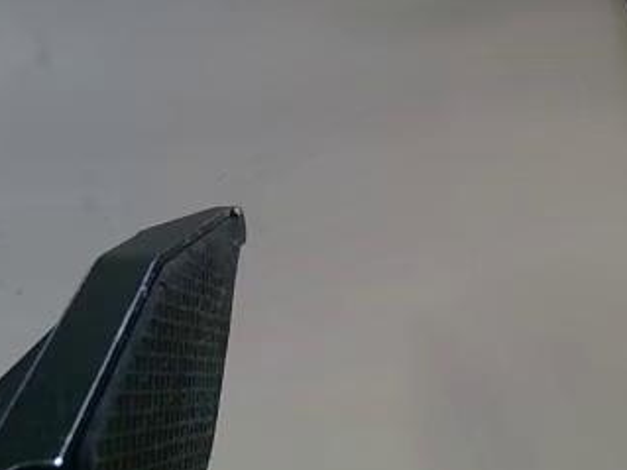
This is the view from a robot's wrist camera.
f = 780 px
The distance from the camera to the point at 34,46 exceeds that to the point at 197,435 by 8 centimetres.
The camera sees the point at 207,433 at a depth of 9 centimetres.
Relative to the camera, the point at 114,437 sits at a depth of 7 centimetres.
The point at 193,268 has a depth from the camera of 9 centimetres.
The point at 156,382 lies at roughly 7 centimetres from the camera.
The distance from the camera to the point at 107,270 is 8 centimetres.
